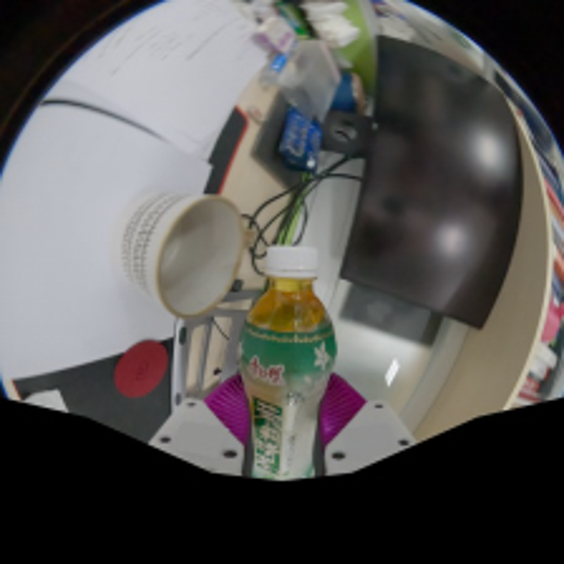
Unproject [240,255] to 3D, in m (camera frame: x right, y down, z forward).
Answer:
(-0.034, -0.021, 0.176)

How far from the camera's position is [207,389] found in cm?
36.5

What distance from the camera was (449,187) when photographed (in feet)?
0.813

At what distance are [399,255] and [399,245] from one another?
1.6cm

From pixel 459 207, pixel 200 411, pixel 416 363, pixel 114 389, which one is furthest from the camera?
pixel 416 363

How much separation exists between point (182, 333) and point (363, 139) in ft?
1.459

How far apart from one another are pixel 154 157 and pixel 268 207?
0.823ft

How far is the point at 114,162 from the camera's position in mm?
108

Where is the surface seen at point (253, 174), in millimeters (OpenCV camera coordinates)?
(-45, -161, 305)

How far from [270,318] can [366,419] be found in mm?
66

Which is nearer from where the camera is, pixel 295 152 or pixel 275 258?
pixel 275 258

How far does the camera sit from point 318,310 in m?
0.105

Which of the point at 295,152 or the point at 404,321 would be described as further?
the point at 404,321

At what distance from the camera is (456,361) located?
13.07 inches

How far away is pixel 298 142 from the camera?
30.2cm

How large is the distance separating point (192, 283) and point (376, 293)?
364 millimetres

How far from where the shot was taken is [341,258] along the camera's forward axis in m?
0.418

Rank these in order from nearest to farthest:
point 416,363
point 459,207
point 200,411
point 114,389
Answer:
1. point 200,411
2. point 114,389
3. point 459,207
4. point 416,363

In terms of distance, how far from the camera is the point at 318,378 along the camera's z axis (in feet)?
0.316

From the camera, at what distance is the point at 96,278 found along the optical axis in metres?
0.130

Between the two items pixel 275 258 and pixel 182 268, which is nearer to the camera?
pixel 275 258

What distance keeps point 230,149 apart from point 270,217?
0.175 metres

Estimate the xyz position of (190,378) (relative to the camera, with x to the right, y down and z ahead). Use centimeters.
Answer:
(-14.8, 15.6, 30.5)
